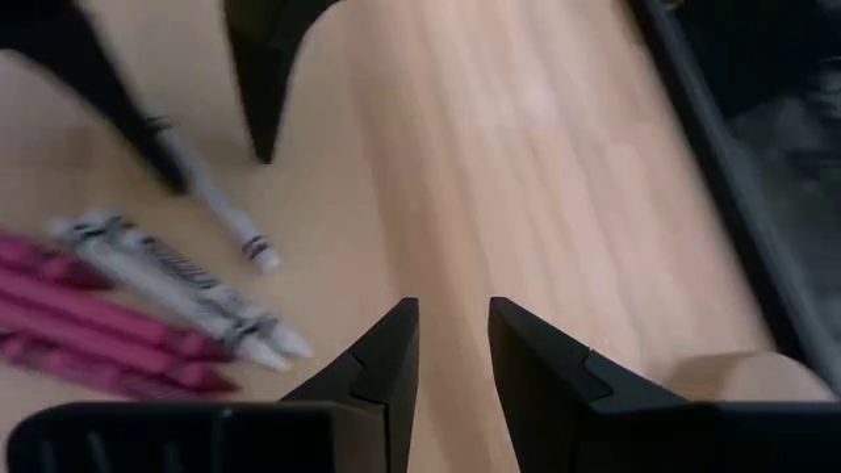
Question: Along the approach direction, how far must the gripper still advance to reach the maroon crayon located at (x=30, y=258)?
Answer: 2.6 cm.

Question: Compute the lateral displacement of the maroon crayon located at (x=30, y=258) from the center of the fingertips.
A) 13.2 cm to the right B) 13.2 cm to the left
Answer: B) 13.2 cm to the left

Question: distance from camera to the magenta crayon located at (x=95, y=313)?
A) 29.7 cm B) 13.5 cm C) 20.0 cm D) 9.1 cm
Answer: B) 13.5 cm

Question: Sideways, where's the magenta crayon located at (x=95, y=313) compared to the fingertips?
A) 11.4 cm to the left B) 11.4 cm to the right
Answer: A) 11.4 cm to the left

